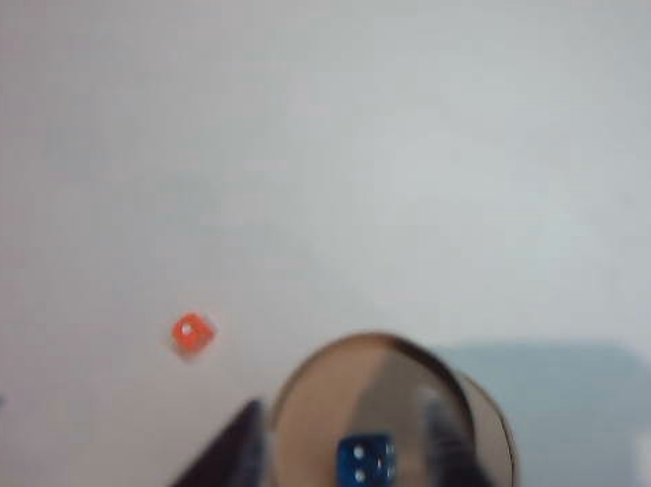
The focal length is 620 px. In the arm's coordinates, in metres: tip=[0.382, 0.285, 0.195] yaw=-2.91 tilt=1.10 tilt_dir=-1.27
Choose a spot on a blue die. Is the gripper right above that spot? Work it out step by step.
Blue die: at (366, 456)
Where the gripper would land: (400, 450)
Error right in the image ~ -0.008 m
Error up in the image ~ -0.001 m
Image right, in the arm's axes = (cos(yaw), sin(yaw)) = (cos(-2.91), sin(-2.91)) = (-0.973, -0.230)
Image up, in the arm's axes = (-sin(yaw), cos(yaw)) = (0.230, -0.973)
Move = error right * image right + error up * image up = -0.008 * (-0.973, -0.230) + (-0.001) * (0.230, -0.973) = (0.008, 0.003) m
Target = tip + move = (0.382, 0.285) + (0.008, 0.003) = (0.390, 0.288) m
Distance to move = sqrt(0.008**2 + 0.003**2) = 0.009 m
Lined up (within 0.02 m)? 0.009 < 0.02, so yes
